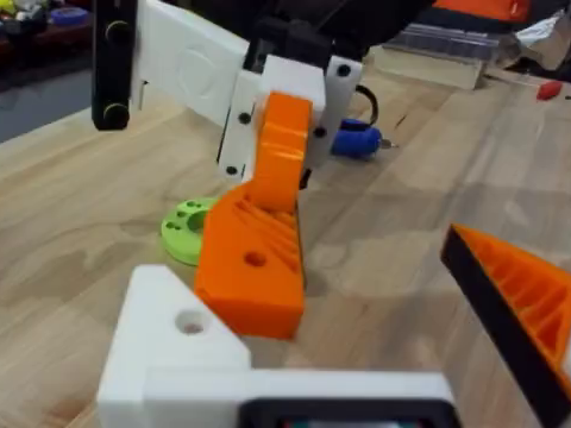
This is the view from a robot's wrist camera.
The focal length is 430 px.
How much farther from the viewer is pixel (16, 105) than pixel (198, 125), in meters? Roughly 0.720m
For this image, determine the depth of pixel (54, 205). Report lengths in meters. Roughly 0.464m
Which object, pixel (188, 181) or pixel (568, 359), has more distance to the camera? Pixel (188, 181)
How far back from the lens is pixel (349, 205), in meters? Roughly 0.497m
What's the depth to pixel (55, 296), in meters? Roughly 0.362m
